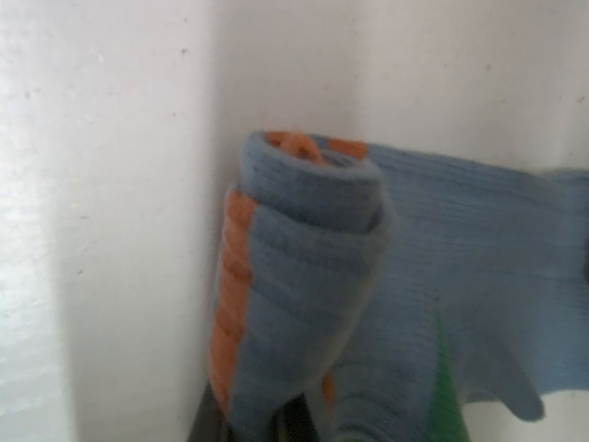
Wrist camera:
Need the camera-distance difference: pixel (x=441, y=144) minus pixel (x=27, y=408). (Unit: cm) Return JSON.

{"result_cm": 3.2}

Need the camera-distance difference: pixel (x=555, y=151) minus pixel (x=15, y=249). (Unit: cm) Return JSON.

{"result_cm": 6.7}

Is pixel (x=13, y=43) nearer to the point the photo was taken from than pixel (x=363, y=19)? Return JSON.

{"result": true}

camera to pixel (x=16, y=3) distance pls
(Unit: cm) Return JSON.

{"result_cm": 6.3}

Estimate the true distance between pixel (x=555, y=151) and pixel (x=16, y=3). (Unit: cm) Return JSON.

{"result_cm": 17.1}

